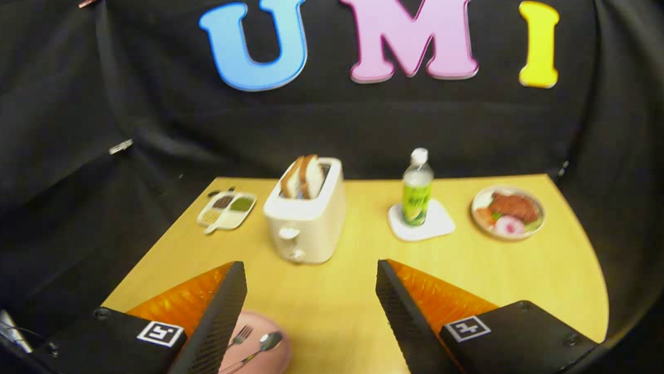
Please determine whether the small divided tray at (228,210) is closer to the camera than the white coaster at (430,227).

No

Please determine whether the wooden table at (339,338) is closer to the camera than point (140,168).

Yes

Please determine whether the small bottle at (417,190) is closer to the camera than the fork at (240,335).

No

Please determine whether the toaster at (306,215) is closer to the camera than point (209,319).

No

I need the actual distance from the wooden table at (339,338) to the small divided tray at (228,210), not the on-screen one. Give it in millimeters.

554 millimeters

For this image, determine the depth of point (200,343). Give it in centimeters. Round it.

7 centimeters

